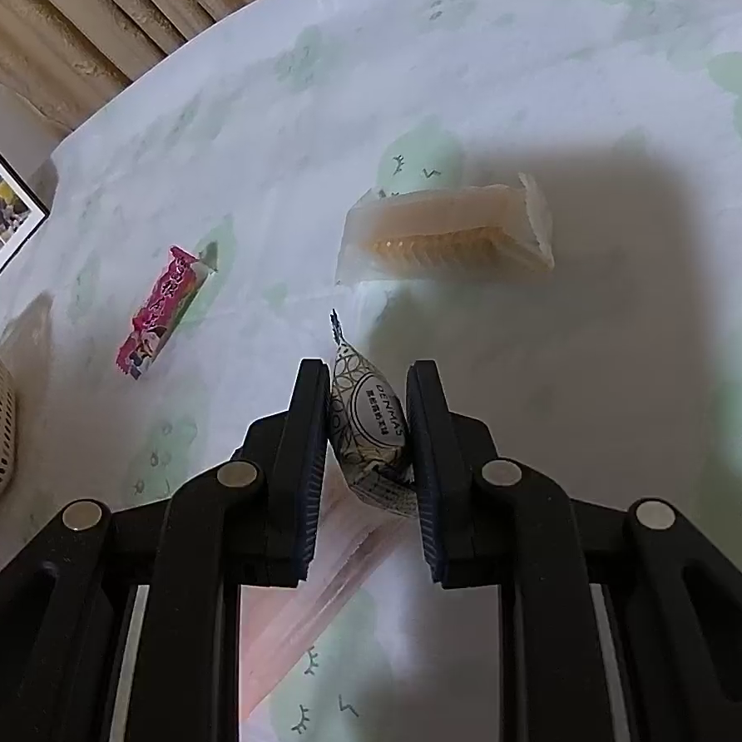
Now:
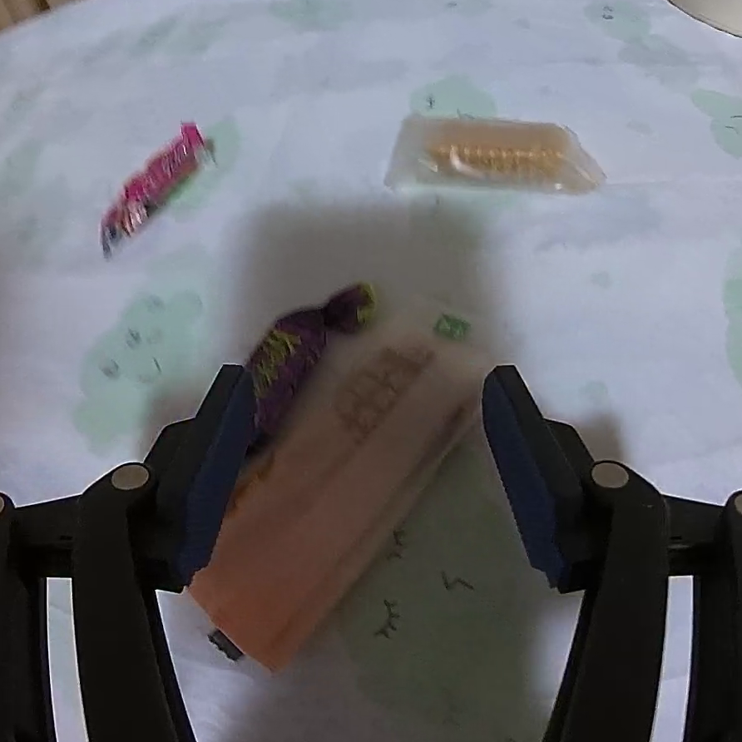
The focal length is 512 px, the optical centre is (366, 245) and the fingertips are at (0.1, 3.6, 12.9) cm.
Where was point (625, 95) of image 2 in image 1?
[618, 95]
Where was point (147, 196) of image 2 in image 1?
[153, 322]
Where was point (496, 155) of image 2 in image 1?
[436, 242]
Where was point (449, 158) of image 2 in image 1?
[391, 252]
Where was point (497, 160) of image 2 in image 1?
[439, 248]
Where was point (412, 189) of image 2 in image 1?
[366, 286]
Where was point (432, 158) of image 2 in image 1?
[376, 253]
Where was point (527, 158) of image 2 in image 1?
[469, 240]
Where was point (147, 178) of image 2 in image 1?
[151, 304]
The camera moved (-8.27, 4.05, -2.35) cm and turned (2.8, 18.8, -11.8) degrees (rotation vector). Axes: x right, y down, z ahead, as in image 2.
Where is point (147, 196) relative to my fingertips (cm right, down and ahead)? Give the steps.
Match in image 1: (153, 322)
Lens distortion: significant, but it mostly cancels in the depth
Without the rotation = (153, 322) rotated by (-2.8, -18.8, 11.8) degrees = (-105, 293)
Disparity in x = -105 - 147 = -252 px
Pixels from centre = -105 - 366 = -471 px
Depth = (focal length × move right - pixels from centre × move ahead) / disparity = (512 × (-8.27) - (-471) × (-2.35)) / (-252) = (-4234.24 - 1106.85) / (-252) = -5341.09 / (-252) = 21.2 cm
Right of the camera ≈ -9.7 cm
Down from the camera ≈ -2.1 cm
From the fingertips = (right, down, depth) - fingertips = (-9.7, -2.1, 21.2) - (0.1, 3.6, 12.9) = (-9.8, -5.7, 8.3) cm
Between the fingers? no
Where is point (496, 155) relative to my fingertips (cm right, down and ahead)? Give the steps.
Match in image 1: (436, 242)
Lens distortion: small
Without the rotation = (436, 242) rotated by (-2.8, -18.8, 11.8) degrees = (264, 264)
Disparity in x = 264 - 496 = -232 px
Pixels from centre = 264 - 366 = -102 px
Depth = (focal length × move right - pixels from centre × move ahead) / disparity = (512 × (-8.27) - (-102) × (-2.35)) / (-232) = (-4234.24 - 239.7) / (-232) = -4473.94 / (-232) = 19.3 cm
Right of the camera ≈ 5.1 cm
Down from the camera ≈ -3.5 cm
From the fingertips = (right, down, depth) - fingertips = (5.1, -3.5, 19.3) - (0.1, 3.6, 12.9) = (5.0, -7.1, 6.4) cm
Between the fingers? no
